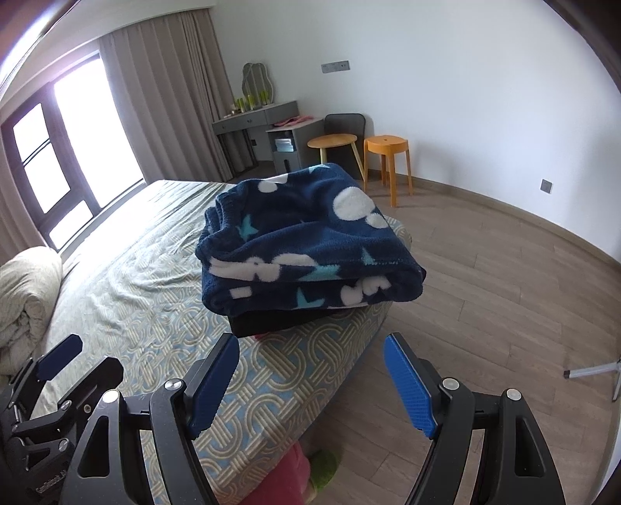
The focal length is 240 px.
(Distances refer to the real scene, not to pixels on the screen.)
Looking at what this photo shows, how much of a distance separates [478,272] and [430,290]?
296 millimetres

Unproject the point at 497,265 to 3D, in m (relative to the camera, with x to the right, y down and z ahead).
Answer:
(0.951, -0.035, 0.962)

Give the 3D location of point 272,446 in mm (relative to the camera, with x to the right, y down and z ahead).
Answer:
(-47, 207, 229)

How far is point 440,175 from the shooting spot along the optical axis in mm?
1525

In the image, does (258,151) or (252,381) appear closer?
(252,381)

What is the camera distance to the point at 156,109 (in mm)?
1577

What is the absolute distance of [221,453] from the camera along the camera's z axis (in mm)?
208

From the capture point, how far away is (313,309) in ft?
0.982

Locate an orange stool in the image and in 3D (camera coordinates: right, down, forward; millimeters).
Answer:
[388,151], at (470, -734, 1291)

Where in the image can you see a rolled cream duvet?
(27, 295)

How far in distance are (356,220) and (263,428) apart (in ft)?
0.895

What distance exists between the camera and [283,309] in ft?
0.943

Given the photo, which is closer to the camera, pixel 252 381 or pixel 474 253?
pixel 252 381

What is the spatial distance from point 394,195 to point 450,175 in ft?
1.721

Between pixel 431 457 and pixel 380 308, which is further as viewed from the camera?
pixel 380 308

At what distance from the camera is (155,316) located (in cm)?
38.1

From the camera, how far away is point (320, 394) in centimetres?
28.3

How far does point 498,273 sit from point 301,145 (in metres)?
1.680

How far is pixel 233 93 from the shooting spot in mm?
2096
